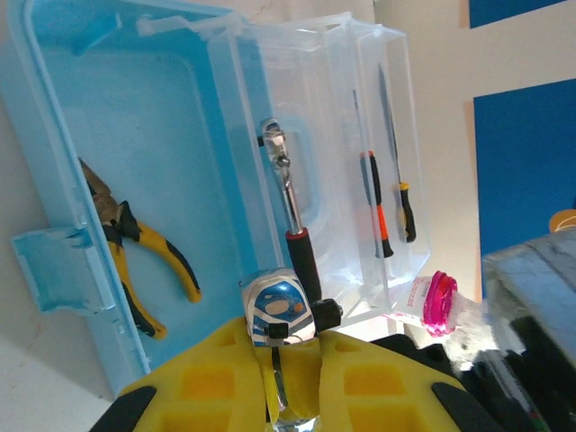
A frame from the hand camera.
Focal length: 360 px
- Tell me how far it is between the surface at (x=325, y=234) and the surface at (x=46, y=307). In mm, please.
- 316 millimeters
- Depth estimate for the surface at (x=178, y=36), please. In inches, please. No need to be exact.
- 9 inches
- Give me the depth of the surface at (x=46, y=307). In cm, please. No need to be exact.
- 20 centimeters
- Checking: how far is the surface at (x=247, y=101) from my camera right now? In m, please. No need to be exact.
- 0.25 meters
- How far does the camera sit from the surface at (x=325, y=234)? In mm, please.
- 455 millimeters
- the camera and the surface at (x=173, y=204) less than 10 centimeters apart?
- no
